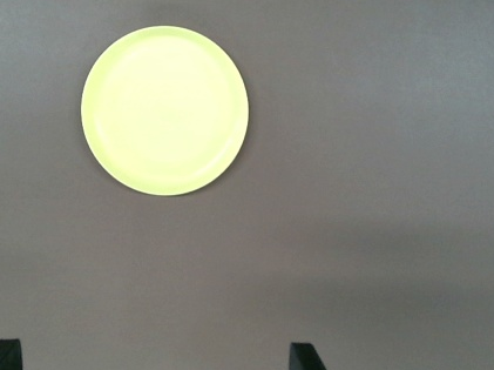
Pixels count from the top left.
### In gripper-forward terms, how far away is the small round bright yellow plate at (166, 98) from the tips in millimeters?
Moving straight along its axis, the tool tip reaches the level of the small round bright yellow plate at (166, 98) after 365 mm.

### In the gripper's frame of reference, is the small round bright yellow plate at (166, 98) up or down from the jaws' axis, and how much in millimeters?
Looking through the wrist camera, the vertical separation between the gripper's forward line and the small round bright yellow plate at (166, 98) is 120 mm up.

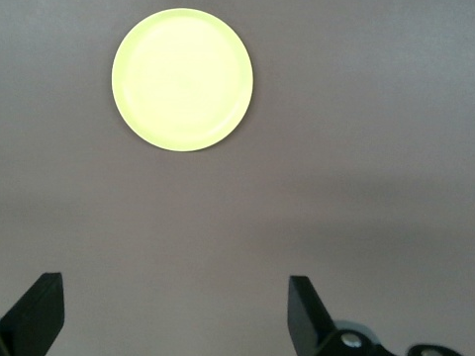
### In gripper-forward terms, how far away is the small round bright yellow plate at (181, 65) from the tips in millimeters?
Moving straight along its axis, the tool tip reaches the level of the small round bright yellow plate at (181, 65) after 364 mm.

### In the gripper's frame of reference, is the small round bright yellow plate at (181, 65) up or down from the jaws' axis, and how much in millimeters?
Looking through the wrist camera, the vertical separation between the gripper's forward line and the small round bright yellow plate at (181, 65) is 125 mm up.

